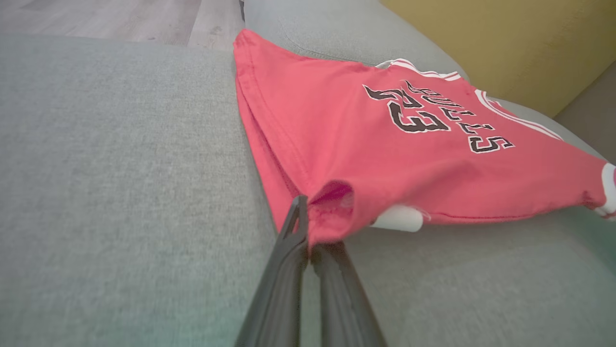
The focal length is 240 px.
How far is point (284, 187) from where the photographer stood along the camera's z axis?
137mm

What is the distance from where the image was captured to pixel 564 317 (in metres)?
0.148

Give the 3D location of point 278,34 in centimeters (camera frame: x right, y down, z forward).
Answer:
(-6.4, -32.9, 51.1)

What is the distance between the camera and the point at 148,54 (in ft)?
0.751

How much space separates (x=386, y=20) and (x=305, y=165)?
743 mm

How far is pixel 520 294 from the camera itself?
0.148 m

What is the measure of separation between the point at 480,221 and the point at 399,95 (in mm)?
161

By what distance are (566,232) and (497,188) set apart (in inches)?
3.96

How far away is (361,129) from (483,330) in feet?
0.478

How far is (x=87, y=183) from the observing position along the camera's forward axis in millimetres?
122

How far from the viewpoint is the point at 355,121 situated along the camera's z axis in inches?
7.06

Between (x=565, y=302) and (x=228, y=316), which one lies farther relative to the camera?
(x=565, y=302)

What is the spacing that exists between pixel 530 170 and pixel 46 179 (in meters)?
0.348

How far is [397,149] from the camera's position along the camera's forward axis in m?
0.184

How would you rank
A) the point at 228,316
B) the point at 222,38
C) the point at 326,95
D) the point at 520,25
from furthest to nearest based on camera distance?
the point at 222,38, the point at 520,25, the point at 326,95, the point at 228,316

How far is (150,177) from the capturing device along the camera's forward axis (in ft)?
0.437

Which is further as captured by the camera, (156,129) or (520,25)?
(520,25)

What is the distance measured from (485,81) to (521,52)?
0.099 metres

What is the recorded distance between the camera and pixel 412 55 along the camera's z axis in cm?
55.9

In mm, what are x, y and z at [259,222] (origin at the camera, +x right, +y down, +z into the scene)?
(-27, 22, 132)

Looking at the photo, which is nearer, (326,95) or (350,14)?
(326,95)

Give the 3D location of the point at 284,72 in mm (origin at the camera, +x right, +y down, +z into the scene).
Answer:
(-24, -116, 243)

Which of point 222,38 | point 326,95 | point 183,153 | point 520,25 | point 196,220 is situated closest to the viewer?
point 196,220
